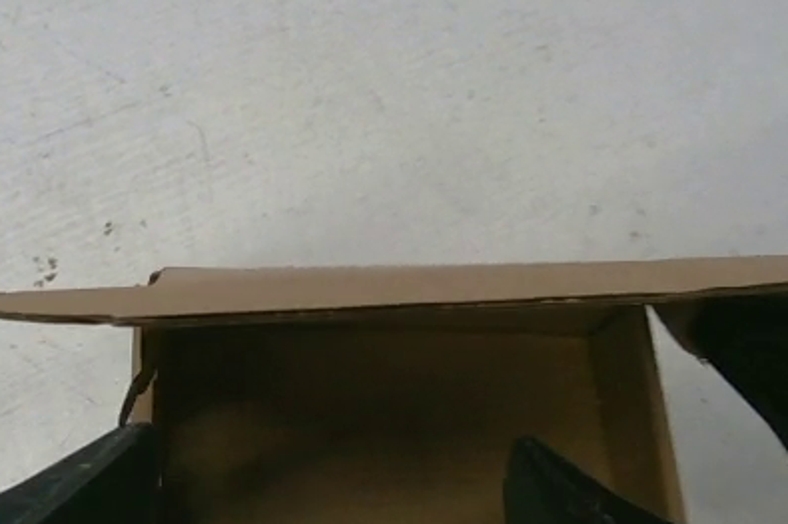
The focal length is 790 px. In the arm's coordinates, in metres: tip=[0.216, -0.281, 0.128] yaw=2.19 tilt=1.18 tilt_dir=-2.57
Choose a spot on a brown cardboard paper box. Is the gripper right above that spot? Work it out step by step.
Brown cardboard paper box: pixel (338, 409)
Where the gripper would land: (310, 492)
Error right in the image: about 0.007 m
Error up in the image: about 0.023 m
Image right, in the arm's axes = (cos(yaw), sin(yaw)) = (cos(2.19), sin(2.19)) = (-0.580, 0.814)
Image up, in the arm's axes = (-sin(yaw), cos(yaw)) = (-0.814, -0.580)
Move = error right * image right + error up * image up = 0.007 * (-0.580, 0.814) + 0.023 * (-0.814, -0.580) = (-0.023, -0.008) m
Goal = tip + move = (0.216, -0.281) + (-0.023, -0.008) = (0.193, -0.289) m
Length of the move = sqrt((-0.023)^2 + (-0.008)^2) = 0.024 m
Lined up (within 0.02 m)? 0.024 >= 0.02, so no
